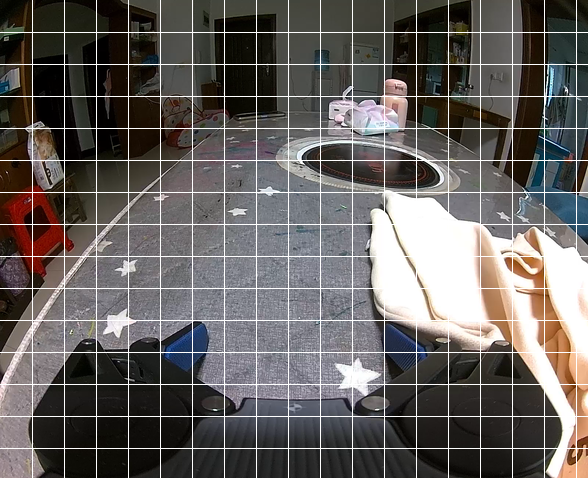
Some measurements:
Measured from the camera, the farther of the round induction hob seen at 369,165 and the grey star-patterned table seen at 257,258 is the round induction hob.
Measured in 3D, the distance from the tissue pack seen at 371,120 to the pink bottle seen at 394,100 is 14.8 centimetres.
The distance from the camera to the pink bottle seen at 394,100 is 61.9 centimetres.
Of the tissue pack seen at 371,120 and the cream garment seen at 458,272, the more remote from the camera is the tissue pack.
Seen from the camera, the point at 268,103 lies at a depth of 411.4 centimetres.
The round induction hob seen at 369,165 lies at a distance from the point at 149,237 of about 35.0 centimetres.
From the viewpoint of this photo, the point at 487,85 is 175.0 centimetres away.
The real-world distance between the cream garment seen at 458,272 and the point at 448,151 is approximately 50.0 centimetres.
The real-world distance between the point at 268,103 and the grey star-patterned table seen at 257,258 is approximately 473.1 centimetres.
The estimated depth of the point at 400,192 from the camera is 33.1 centimetres.
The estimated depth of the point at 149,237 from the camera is 24.3 centimetres.
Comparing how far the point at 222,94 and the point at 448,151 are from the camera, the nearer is the point at 448,151.
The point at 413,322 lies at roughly 13.5 centimetres from the camera.
